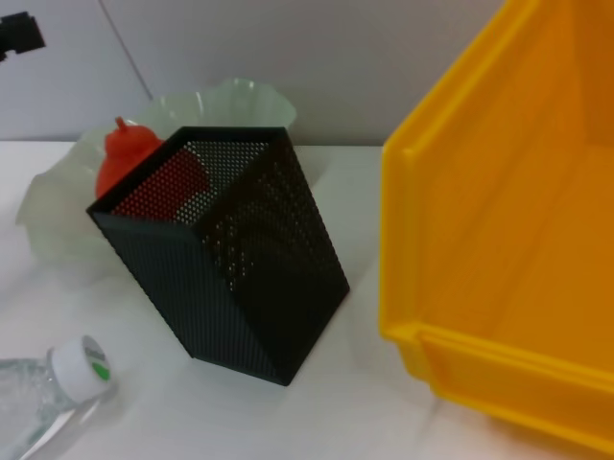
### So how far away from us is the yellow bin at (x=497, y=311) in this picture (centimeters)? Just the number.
27.6

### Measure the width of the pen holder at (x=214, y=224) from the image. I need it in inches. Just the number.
3.9

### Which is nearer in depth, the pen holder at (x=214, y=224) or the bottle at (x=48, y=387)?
pen holder

